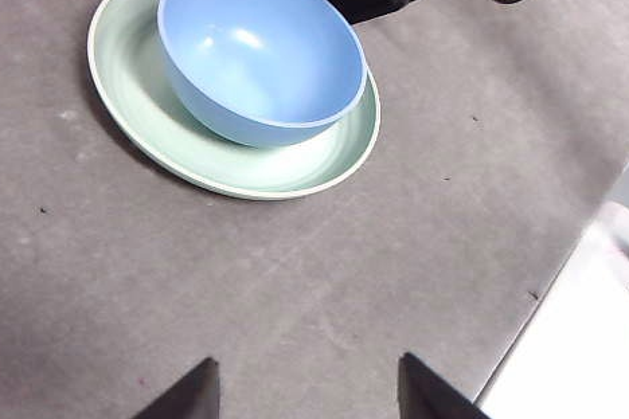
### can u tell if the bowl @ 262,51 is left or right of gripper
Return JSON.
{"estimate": "left"}

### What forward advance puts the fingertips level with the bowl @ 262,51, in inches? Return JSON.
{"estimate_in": 14.1}

